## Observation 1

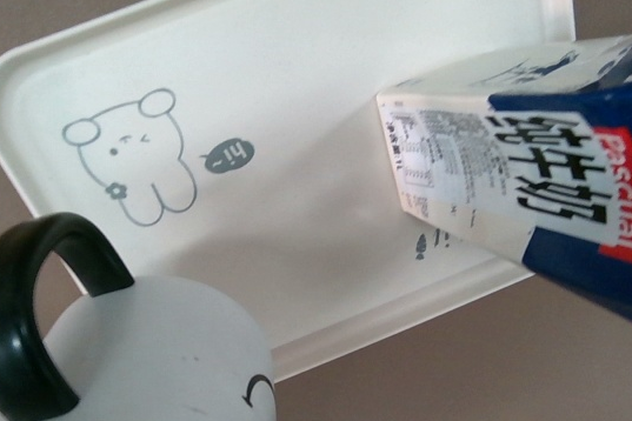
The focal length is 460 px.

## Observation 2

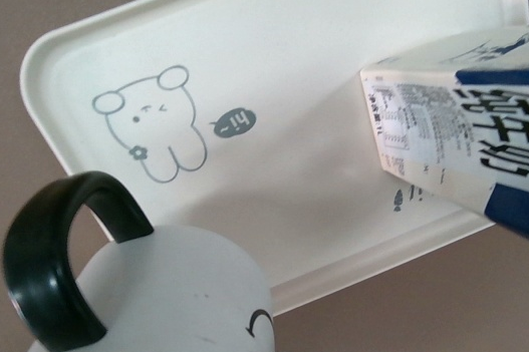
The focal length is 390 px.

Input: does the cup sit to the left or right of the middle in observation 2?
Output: left
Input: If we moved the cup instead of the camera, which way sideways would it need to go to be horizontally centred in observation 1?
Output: right
